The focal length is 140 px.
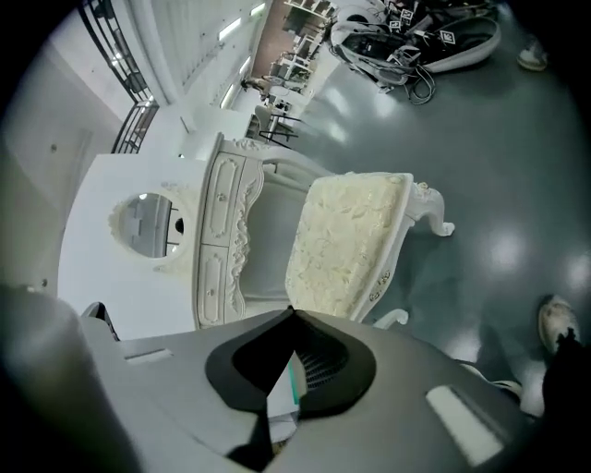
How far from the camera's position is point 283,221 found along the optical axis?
1036mm

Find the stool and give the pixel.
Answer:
(346, 245)

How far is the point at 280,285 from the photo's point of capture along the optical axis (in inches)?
42.35

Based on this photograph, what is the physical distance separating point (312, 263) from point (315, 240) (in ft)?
0.163

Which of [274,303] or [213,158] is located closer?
[213,158]

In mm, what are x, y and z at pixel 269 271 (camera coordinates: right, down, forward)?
(-206, 230, 1024)

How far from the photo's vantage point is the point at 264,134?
1918 mm

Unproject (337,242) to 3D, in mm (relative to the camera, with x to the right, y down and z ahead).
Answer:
(72, 4, 241)

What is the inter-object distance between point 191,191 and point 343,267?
39.31 inches

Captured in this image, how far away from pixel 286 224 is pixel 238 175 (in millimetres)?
573

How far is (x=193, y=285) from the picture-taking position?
1.615 feet

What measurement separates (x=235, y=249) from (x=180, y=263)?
579 mm

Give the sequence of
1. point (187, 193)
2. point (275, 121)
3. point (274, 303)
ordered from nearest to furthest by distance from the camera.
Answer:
point (187, 193)
point (274, 303)
point (275, 121)

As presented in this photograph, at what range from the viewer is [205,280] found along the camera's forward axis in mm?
524

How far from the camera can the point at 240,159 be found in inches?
20.50

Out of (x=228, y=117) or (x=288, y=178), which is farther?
(x=228, y=117)

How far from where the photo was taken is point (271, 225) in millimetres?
1001

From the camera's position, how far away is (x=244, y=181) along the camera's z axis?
52.9cm

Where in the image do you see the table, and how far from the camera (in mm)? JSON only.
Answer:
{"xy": [222, 239], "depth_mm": 548}
